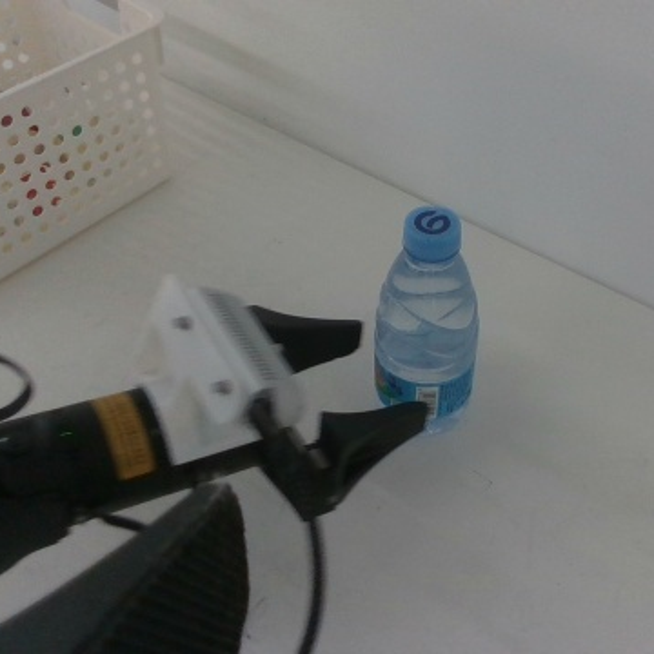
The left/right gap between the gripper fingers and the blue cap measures 1.9 cm to the left.
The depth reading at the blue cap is 44.2 cm.
